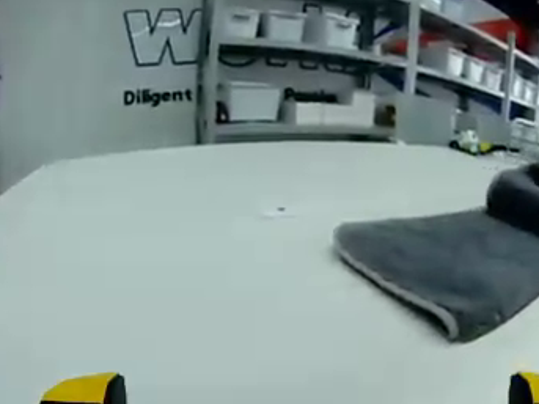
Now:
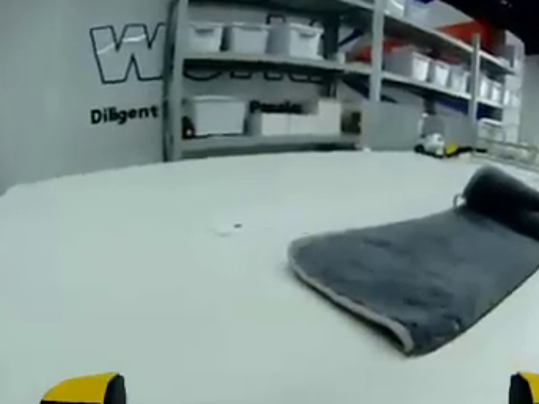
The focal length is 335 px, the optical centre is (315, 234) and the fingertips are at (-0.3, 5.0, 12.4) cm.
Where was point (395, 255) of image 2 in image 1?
[437, 245]
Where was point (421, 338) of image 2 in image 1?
[465, 326]
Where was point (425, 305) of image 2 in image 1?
[469, 294]
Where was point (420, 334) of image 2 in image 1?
[464, 321]
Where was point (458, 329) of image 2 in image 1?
[498, 319]
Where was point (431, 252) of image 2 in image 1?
[471, 244]
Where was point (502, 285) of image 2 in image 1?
out of view
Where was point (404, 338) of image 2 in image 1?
[450, 325]
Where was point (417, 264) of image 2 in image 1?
[458, 255]
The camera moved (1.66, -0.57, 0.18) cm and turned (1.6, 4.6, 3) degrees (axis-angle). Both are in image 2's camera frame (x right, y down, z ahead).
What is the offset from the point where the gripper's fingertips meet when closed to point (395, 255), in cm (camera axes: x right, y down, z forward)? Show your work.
In image 1: (437, 245)
Lens distortion: too large to triangulate
Depth: about 30.9 cm
Right of the camera = (x - centre x) * depth / focal length = (395 - 315) * 30.9 / 335 = 7.4 cm
Down from the camera = (y - centre y) * depth / focal length = (255 - 234) * 30.9 / 335 = 1.9 cm
From the fingertips = (right, down, depth) - fingertips = (7.4, 1.9, 30.9) - (-0.3, 5.0, 12.4) = (7.7, -3.1, 18.5) cm
Would closing now pinch that exact spot? no
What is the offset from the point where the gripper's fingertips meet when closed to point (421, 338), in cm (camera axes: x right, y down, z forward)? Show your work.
In image 1: (465, 326)
Lens distortion: too large to triangulate
Depth: about 19.2 cm
Right of the camera: about 6.6 cm
Down from the camera: about 6.5 cm
From the fingertips = (right, down, depth) - fingertips = (6.6, 6.5, 19.2) - (-0.3, 5.0, 12.4) = (6.9, 1.5, 6.8) cm
Would closing now pinch that exact spot? no
